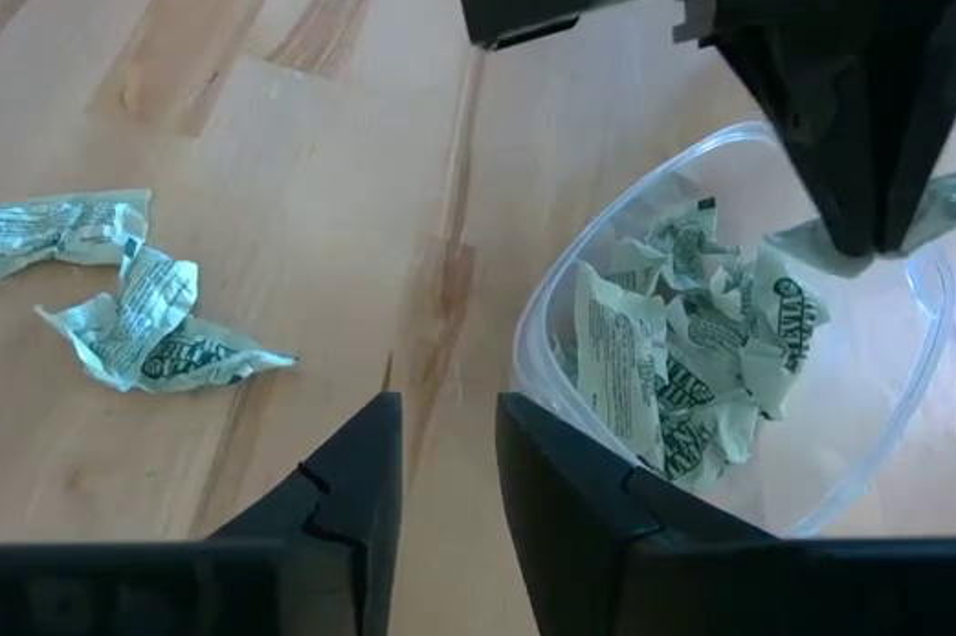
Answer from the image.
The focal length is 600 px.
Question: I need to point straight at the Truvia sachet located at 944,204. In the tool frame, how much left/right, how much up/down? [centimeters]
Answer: 12.4 cm to the right, 3.1 cm up

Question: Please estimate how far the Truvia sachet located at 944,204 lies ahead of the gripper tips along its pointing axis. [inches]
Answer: 2.1 in

